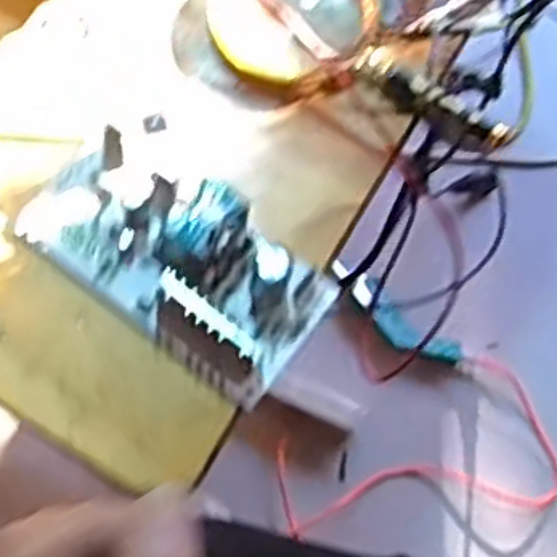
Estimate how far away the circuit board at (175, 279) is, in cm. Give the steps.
Endpoints: (70, 164), (303, 345)
True size ≈ 13.9 cm
Size in pixels = sqrt((303 - 70)^2 + (345 - 164)^2) = 295 px
Focal length ≈ 930 px
Depth = focal length * true size / size in pixels = 930 * 13.9 / 295 = 43.8 cm
